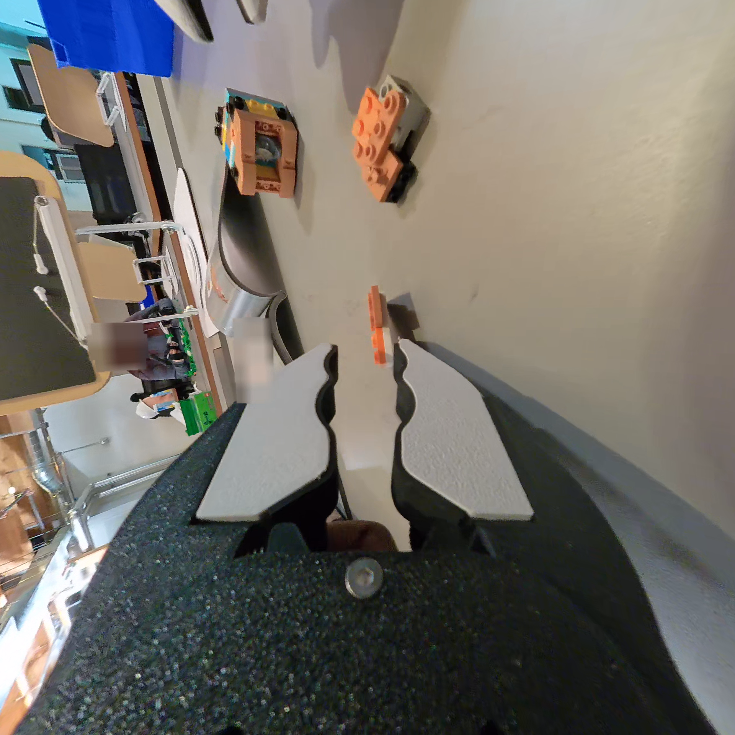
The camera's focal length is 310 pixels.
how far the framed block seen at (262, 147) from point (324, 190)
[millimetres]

About 48 millimetres, straight-line.

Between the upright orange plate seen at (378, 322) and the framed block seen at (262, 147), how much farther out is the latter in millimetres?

The framed block seen at (262, 147) is 47 millimetres farther back.

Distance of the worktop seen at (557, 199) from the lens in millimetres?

I'd say 85 millimetres.

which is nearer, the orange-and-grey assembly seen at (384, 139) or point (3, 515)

The orange-and-grey assembly seen at (384, 139) is nearer the lens.

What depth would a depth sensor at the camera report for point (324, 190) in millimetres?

Roughly 173 millimetres from the viewpoint.

